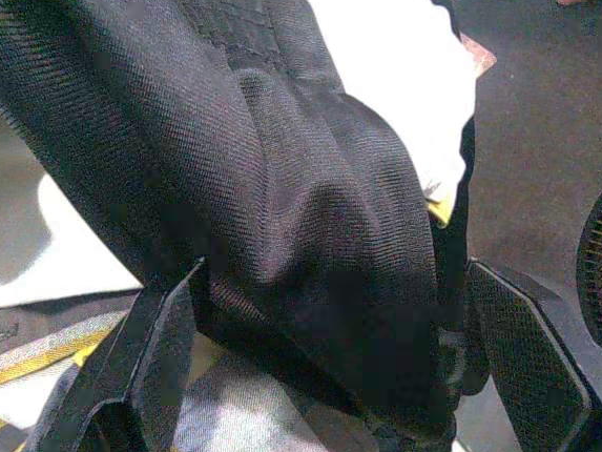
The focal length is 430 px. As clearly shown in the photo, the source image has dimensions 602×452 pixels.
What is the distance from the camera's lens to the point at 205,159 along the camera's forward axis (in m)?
0.085

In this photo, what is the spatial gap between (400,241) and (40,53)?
9.1 cm

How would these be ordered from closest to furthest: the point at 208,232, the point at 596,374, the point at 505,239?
1. the point at 596,374
2. the point at 208,232
3. the point at 505,239

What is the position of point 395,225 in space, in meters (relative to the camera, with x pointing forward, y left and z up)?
(0.111, -0.025, 0.000)

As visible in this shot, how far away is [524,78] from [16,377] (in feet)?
2.953

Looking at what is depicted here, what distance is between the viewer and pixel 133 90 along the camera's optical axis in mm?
81

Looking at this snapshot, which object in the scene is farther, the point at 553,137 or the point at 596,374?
the point at 553,137

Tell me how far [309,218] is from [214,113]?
3.2 centimetres

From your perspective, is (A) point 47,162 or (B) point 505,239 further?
(B) point 505,239

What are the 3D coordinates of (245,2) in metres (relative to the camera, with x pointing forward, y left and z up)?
(0.121, 0.016, 0.066)

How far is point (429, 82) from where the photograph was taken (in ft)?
0.524

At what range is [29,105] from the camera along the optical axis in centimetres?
8.2

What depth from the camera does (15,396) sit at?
0.346ft

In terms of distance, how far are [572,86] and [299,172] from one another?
2.891 ft

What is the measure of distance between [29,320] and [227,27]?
0.093m

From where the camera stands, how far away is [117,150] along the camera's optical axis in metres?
0.087

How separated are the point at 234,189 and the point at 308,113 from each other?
3.4cm

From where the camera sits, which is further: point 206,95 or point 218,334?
point 218,334

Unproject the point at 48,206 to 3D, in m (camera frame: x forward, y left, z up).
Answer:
(0.110, 0.067, 0.005)

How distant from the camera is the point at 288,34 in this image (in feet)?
0.405

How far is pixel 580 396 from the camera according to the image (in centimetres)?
6.9

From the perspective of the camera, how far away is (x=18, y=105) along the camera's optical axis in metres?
0.081

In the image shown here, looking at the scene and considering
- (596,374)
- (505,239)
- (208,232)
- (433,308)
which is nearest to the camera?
(596,374)
